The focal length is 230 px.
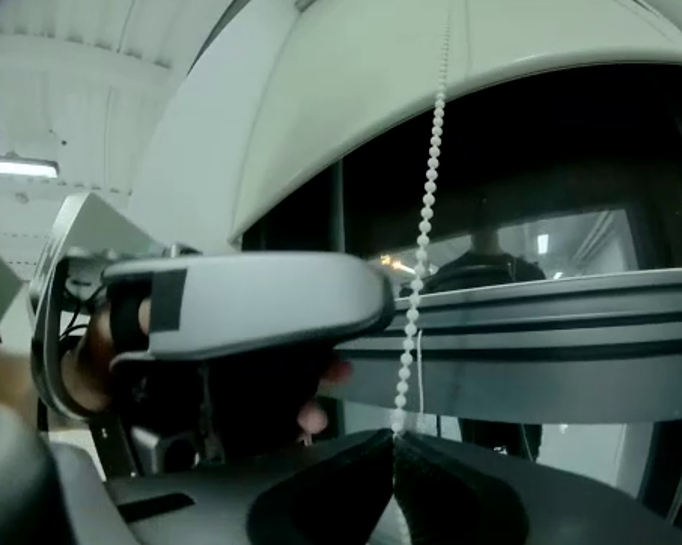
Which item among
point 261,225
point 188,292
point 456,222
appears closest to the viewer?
point 188,292

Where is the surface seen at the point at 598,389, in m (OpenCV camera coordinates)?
(0.220, 0.094, 0.101)

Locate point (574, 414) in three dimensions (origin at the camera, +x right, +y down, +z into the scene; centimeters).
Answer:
(20.4, 12.2, 10.9)

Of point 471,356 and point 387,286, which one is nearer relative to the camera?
point 387,286

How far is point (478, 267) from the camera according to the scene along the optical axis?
0.223 m

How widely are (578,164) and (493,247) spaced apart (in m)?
0.137

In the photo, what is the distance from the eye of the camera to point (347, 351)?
305mm

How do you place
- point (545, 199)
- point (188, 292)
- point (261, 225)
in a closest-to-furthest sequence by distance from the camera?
point (188, 292) → point (545, 199) → point (261, 225)

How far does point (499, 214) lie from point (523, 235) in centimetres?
3.7

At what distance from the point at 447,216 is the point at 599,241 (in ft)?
0.567

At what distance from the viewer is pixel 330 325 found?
0.069m

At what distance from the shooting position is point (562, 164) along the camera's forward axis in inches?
6.59

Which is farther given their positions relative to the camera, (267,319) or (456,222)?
(456,222)

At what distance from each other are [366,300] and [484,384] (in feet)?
0.650

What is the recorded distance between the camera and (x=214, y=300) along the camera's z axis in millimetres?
67

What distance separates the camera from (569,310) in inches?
5.16

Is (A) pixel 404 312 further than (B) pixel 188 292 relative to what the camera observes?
Yes

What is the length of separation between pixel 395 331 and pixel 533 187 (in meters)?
0.229

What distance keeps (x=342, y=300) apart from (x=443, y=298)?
7.16 inches

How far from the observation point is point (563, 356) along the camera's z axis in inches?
5.22

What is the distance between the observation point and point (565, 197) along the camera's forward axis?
0.534ft

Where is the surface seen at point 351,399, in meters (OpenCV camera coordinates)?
(0.009, 0.179, 0.293)

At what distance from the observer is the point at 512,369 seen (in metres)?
0.163
